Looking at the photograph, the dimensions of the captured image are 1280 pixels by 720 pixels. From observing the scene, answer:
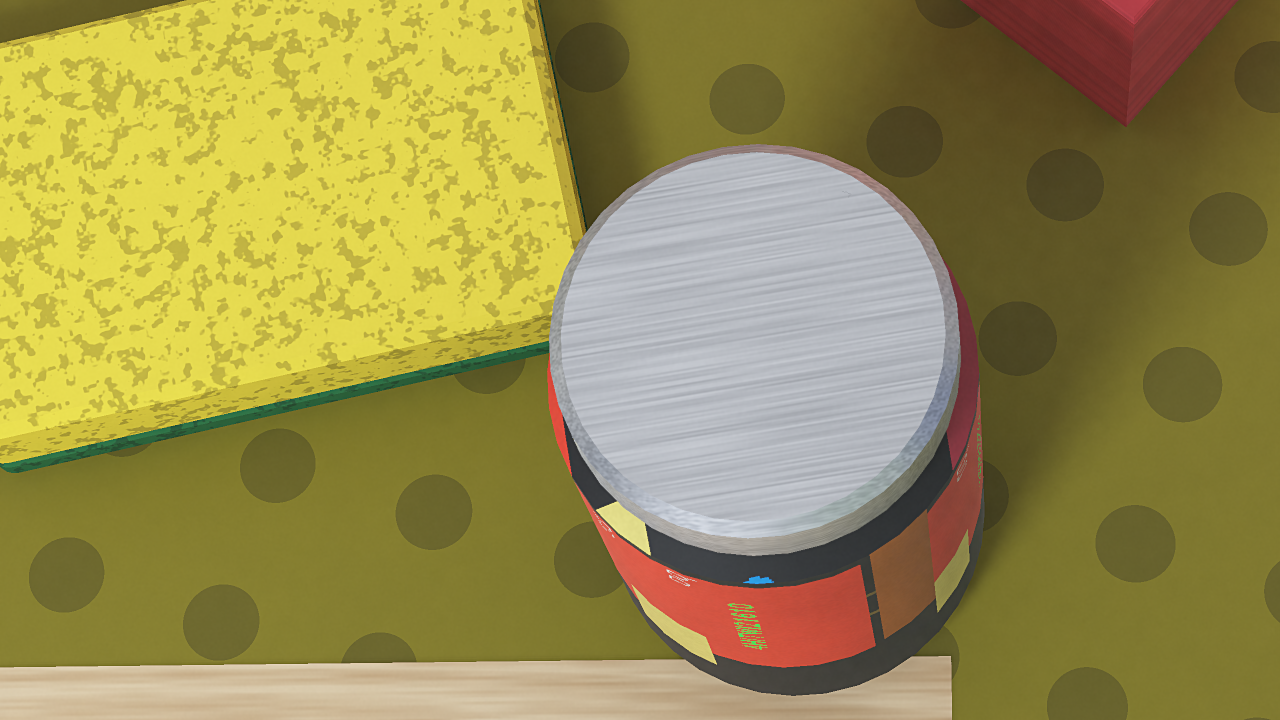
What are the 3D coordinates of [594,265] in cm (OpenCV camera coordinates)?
(-0.7, -1.4, 51.0)

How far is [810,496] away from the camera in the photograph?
19.55 inches

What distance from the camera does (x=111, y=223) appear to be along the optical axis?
2.022 feet

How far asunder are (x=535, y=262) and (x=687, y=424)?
11.1 centimetres

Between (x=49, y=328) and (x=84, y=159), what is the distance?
0.032m

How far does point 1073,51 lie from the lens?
0.613 m

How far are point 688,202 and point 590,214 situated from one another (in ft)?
0.404

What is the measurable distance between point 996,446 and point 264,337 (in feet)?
0.428

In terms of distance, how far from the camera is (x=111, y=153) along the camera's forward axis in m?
0.620

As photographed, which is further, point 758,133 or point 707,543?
point 758,133

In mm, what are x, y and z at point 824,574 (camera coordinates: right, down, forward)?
(27, 32, 514)

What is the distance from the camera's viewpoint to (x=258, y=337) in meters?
0.607

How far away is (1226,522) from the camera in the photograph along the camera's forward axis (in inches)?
23.80

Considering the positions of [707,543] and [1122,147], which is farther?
[1122,147]

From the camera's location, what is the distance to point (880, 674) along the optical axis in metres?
0.596

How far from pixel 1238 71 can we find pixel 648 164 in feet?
0.356

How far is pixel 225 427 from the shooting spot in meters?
0.629

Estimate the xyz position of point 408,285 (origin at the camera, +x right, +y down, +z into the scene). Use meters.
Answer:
(-0.041, -0.013, 0.607)

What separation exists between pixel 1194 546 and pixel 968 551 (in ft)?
0.161

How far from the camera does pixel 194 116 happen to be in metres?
0.621

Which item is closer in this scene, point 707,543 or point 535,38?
point 707,543
